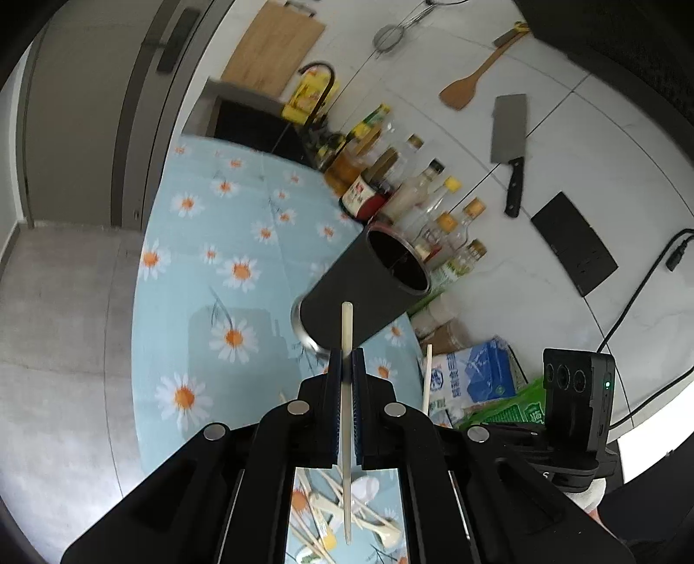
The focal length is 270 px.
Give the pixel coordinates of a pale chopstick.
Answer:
[347, 330]

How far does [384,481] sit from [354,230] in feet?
1.70

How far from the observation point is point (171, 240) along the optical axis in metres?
0.31

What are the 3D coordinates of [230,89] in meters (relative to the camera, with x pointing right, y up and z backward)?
(-0.440, 0.745, -0.710)

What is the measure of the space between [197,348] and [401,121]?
75.1cm

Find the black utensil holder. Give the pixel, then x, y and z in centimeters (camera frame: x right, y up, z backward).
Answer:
[360, 300], at (1.3, -1.0, -29.2)

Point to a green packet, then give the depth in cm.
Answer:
(508,412), 36.6 cm

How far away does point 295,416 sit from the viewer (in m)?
0.08

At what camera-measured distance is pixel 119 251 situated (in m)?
0.99

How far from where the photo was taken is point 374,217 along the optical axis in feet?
2.03

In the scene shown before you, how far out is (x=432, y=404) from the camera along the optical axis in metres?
0.41

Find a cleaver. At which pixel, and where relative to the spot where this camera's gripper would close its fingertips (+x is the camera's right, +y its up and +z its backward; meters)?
(510,135), offset (0.329, 0.352, -0.276)

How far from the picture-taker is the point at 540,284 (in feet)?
1.27

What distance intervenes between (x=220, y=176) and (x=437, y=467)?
554 mm

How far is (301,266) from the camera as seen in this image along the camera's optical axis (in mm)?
443

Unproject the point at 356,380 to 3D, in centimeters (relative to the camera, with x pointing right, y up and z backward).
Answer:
(0.3, -3.4, -9.8)

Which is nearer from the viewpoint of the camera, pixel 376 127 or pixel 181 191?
pixel 181 191

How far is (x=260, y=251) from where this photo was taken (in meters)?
0.41

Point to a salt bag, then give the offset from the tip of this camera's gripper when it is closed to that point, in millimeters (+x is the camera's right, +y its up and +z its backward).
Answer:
(473,382), offset (217, -125, -282)

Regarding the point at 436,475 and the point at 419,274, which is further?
the point at 419,274

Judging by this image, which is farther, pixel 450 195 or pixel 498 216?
pixel 450 195

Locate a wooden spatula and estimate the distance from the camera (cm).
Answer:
(473, 78), 45.8 cm

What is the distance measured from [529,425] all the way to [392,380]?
24.7cm
